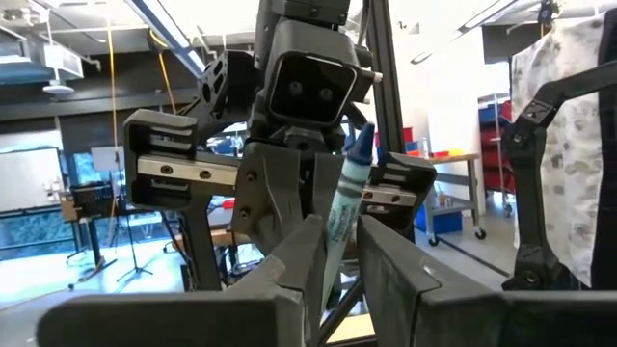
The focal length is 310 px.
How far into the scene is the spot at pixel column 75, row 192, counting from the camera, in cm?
Roughly 341.0 cm from the viewpoint.
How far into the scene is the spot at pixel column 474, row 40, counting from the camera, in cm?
Roughly 393.5 cm from the viewpoint.
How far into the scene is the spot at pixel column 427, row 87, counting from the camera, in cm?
Roughly 387.2 cm from the viewpoint.
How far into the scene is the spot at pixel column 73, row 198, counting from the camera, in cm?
Roughly 340.7 cm from the viewpoint.
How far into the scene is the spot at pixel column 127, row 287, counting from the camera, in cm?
Roughly 308.3 cm from the viewpoint.
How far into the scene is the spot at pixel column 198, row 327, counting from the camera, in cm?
Roughly 3.6 cm from the viewpoint.
